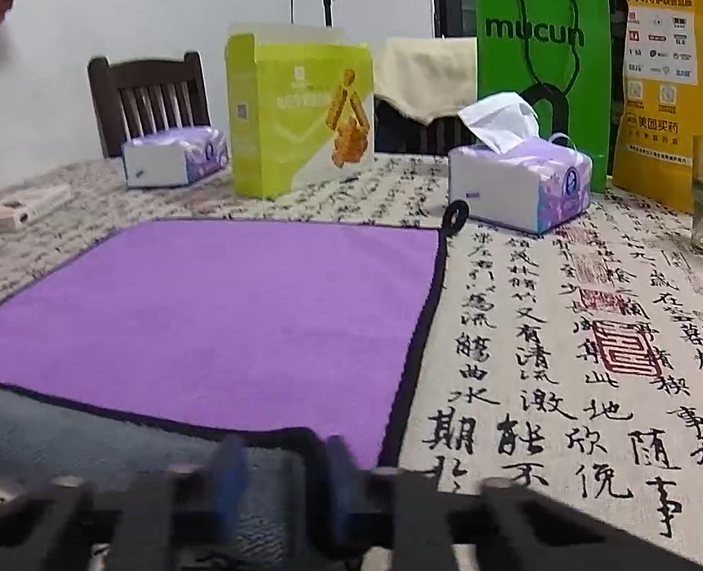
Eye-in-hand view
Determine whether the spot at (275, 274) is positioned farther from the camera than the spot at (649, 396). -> yes
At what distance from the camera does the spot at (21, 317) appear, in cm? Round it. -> 28
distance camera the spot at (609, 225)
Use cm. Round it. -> 46
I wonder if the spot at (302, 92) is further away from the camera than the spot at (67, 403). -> yes
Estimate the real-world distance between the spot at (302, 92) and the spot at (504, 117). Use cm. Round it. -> 22
